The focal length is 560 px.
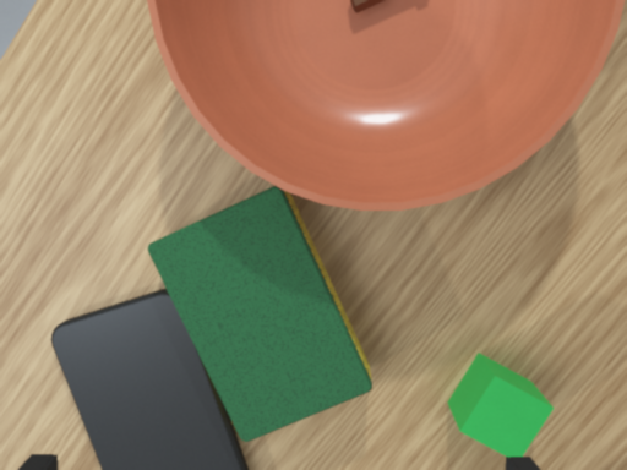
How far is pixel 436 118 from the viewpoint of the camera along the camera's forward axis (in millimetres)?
247

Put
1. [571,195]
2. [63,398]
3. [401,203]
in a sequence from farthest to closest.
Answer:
[63,398], [571,195], [401,203]

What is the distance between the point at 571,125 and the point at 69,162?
0.782 ft

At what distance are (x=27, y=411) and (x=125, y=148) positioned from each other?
147 mm

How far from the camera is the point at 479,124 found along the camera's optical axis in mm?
235

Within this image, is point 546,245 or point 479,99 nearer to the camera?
point 479,99

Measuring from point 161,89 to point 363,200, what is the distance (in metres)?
0.117

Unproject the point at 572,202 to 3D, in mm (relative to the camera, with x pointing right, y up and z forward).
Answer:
(122, 15, 261)

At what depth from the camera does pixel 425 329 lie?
0.895ft

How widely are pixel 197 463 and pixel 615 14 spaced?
0.268 meters

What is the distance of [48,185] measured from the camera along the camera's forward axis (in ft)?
0.893

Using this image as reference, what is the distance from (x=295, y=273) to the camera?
9.64 inches

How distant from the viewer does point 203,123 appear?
0.694 ft

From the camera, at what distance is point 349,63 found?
253 millimetres

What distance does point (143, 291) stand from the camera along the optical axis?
277mm

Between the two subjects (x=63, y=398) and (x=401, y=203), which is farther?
(x=63, y=398)

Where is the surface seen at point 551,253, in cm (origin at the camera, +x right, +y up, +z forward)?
(11.3, -0.9, 26.5)
